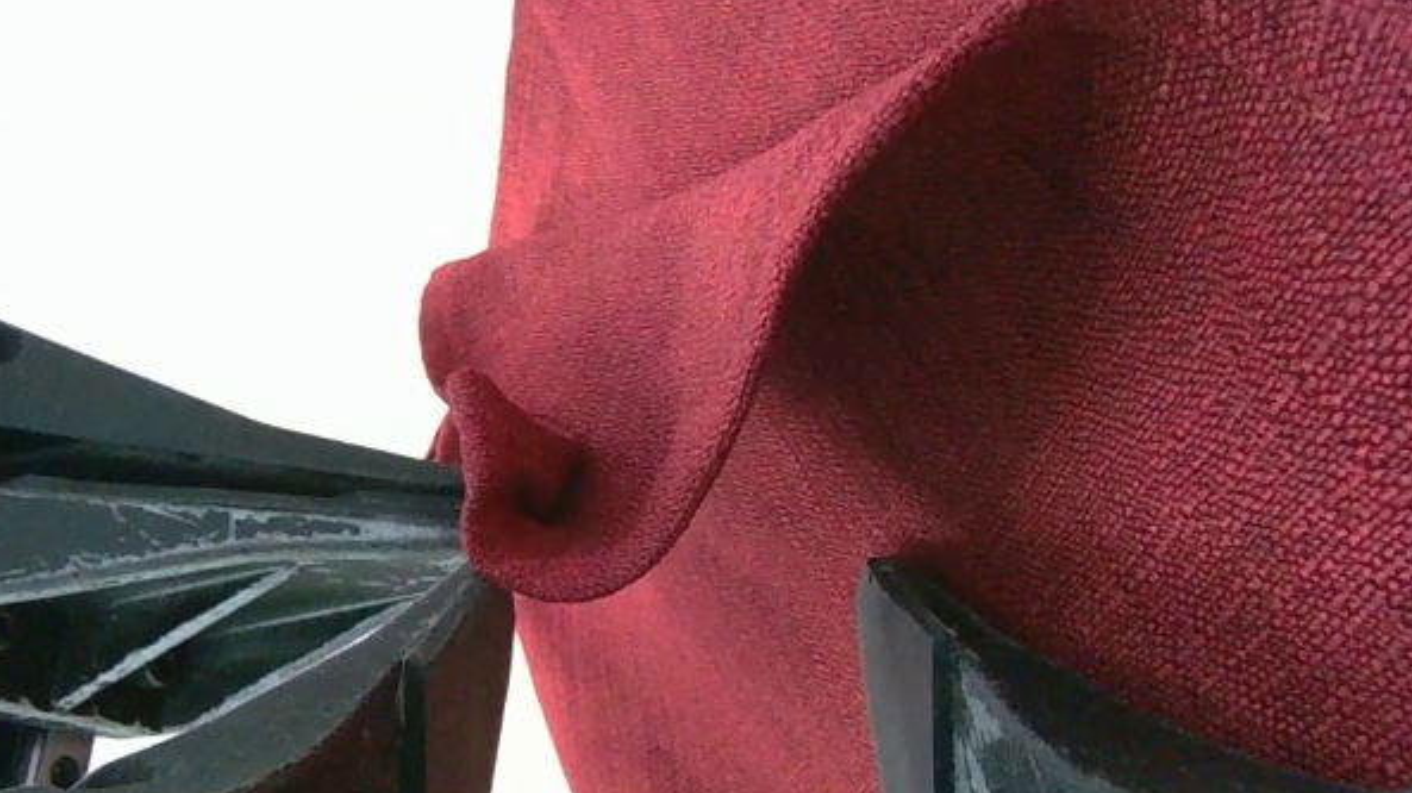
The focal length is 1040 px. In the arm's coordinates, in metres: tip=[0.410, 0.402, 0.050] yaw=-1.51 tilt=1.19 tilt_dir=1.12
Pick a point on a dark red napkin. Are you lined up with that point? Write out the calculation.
Dark red napkin: pixel (1086, 258)
Spot straight below the gripper: (843, 541)
Gap right in the picture ≈ 0.041 m
Gap up in the picture ≈ 0.052 m
Picture right, in the arm's axes = (cos(yaw), sin(yaw)) = (cos(-1.51), sin(-1.51)) = (0.061, -0.998)
Picture up, in the arm's axes = (-sin(yaw), cos(yaw)) = (0.998, 0.061)
Move = gap right × picture right + gap up × picture up = 0.041 × (0.061, -0.998) + 0.052 × (0.998, 0.061) = (0.054, -0.038) m
Target = tip + move = (0.410, 0.402) + (0.054, -0.038) = (0.464, 0.364) m
Length of the move = √(0.054² + (-0.038)²) = 0.066 m
Lined up (within 0.02 m)? 0.066 ≥ 0.02, so no
